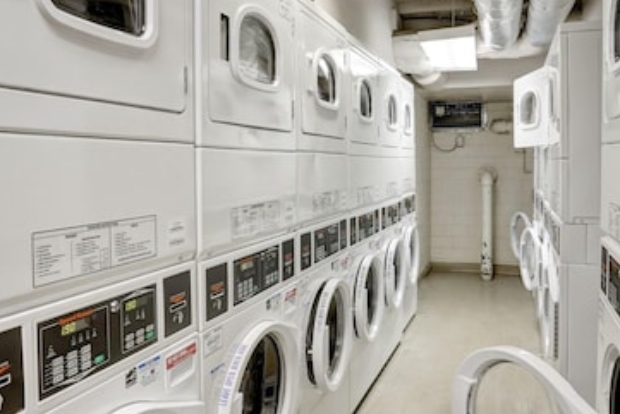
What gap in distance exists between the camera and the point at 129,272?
3.84 feet

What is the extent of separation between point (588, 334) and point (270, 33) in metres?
1.99

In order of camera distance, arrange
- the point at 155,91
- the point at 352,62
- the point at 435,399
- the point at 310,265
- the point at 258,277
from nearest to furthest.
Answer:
the point at 155,91 < the point at 258,277 < the point at 310,265 < the point at 352,62 < the point at 435,399

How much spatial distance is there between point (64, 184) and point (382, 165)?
8.75 feet

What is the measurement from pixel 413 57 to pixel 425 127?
1.82 metres

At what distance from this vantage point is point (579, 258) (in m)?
2.48

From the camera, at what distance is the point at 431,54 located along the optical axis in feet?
13.4

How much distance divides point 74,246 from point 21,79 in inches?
12.9

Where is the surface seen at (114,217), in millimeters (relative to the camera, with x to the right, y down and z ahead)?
(-418, 20, 1109)

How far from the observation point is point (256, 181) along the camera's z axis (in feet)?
5.62

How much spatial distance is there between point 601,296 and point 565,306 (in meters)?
0.82

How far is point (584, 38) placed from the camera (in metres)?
2.39

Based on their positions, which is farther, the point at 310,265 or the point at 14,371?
the point at 310,265

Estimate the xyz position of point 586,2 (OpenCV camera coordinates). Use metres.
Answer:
(2.16, -1.61, 4.06)

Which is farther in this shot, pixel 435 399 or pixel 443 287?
pixel 443 287

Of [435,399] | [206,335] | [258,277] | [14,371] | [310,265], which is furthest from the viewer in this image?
[435,399]

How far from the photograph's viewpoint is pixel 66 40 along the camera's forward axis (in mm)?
942

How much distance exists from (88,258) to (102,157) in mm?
206

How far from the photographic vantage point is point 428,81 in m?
5.40

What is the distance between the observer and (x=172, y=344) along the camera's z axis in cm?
133

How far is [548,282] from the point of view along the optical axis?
293 cm

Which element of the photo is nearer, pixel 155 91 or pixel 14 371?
pixel 14 371

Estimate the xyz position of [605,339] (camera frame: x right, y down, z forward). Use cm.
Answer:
(91, 40, 167)
